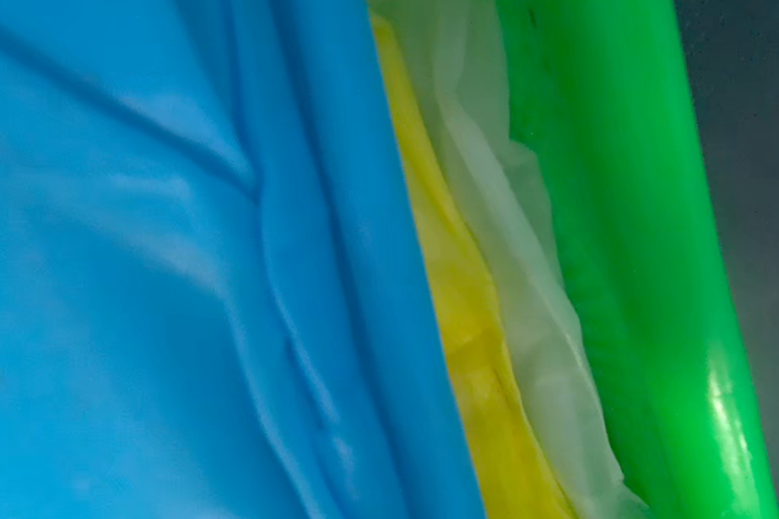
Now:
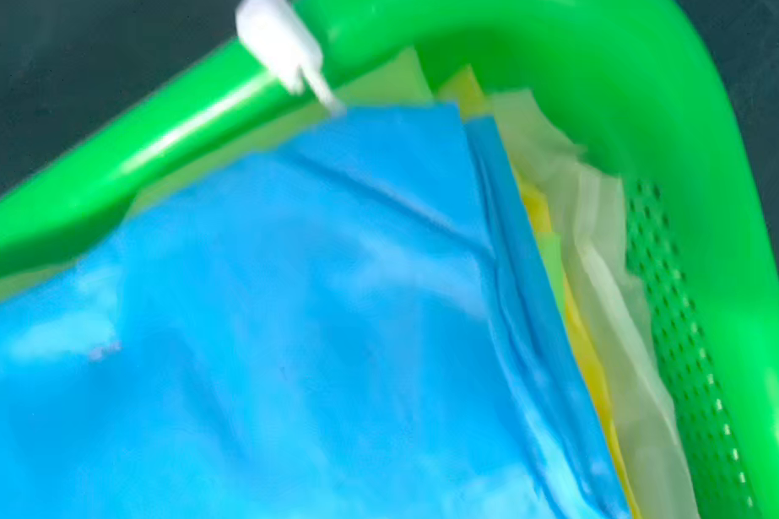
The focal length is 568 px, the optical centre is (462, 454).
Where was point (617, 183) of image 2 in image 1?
[490, 5]
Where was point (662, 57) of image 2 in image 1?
out of view
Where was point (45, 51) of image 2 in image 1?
out of view
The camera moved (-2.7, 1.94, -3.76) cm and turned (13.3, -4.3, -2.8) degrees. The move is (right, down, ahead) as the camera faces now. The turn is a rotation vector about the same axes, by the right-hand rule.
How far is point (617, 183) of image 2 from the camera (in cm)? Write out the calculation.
Same point in image 1: (490, 5)
Lens distortion: small, but non-square pixels can throw off triangulation
Estimated depth ≈ 15.9 cm
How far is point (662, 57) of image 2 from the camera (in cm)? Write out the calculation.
Same point in image 1: out of view, so can't triangulate
Estimated depth ≈ 12.5 cm
